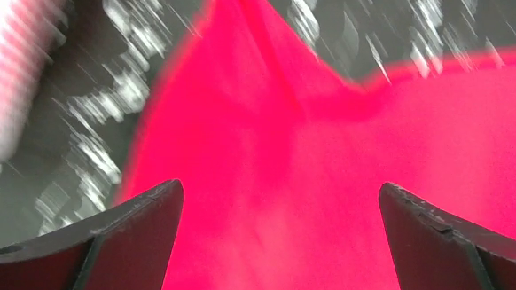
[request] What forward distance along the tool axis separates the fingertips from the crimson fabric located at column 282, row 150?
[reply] About 130 millimeters.
